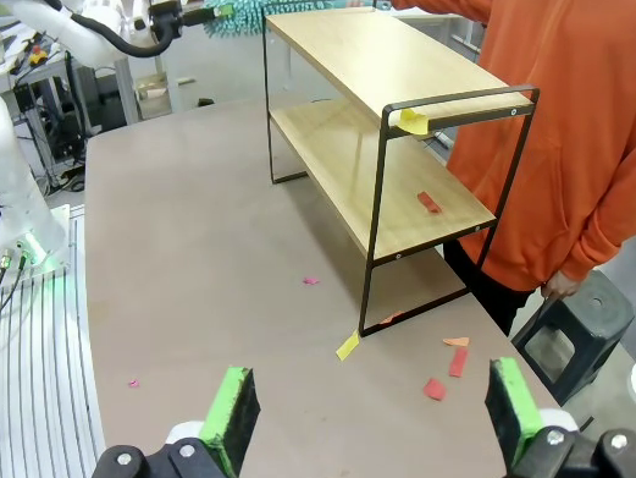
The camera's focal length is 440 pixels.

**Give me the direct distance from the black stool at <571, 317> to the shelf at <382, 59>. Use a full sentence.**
The direct distance between the black stool at <571, 317> and the shelf at <382, 59> works out to 756 millimetres.

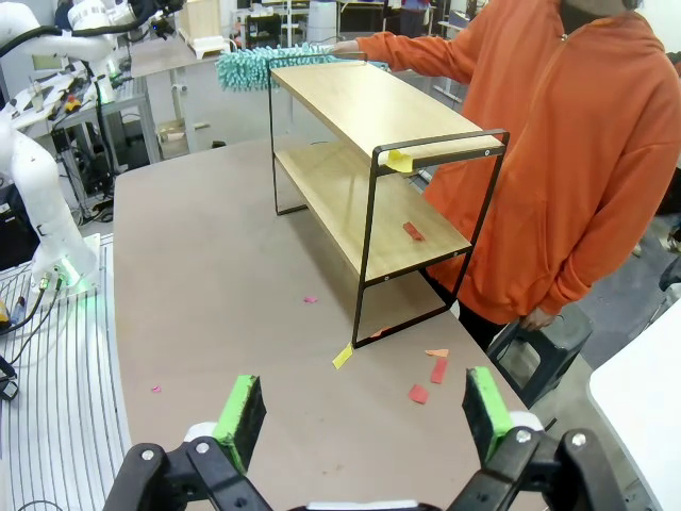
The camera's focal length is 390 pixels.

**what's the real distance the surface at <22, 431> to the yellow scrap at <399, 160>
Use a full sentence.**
The surface at <22, 431> and the yellow scrap at <399, 160> are 902 millimetres apart.

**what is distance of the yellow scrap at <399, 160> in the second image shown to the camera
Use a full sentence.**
In camera coordinates, the yellow scrap at <399, 160> in the second image shown has a depth of 401 millimetres.

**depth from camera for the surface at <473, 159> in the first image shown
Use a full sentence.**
The image puts the surface at <473, 159> in the first image shown at a depth of 661 millimetres.

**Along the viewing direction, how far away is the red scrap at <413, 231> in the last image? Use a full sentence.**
The red scrap at <413, 231> in the last image is at a depth of 573 millimetres.

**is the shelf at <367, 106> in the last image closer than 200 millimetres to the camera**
No.

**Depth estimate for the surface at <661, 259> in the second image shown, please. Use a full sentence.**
The camera is separated from the surface at <661, 259> in the second image shown by 1799 millimetres.

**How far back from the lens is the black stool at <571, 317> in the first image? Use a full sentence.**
Along the camera's viewing axis, the black stool at <571, 317> in the first image is 900 millimetres out.

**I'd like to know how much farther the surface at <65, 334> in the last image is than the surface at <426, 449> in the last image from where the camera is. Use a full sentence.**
Behind the surface at <426, 449> in the last image, at a greater camera distance, sits the surface at <65, 334> in the last image, by 291 millimetres.

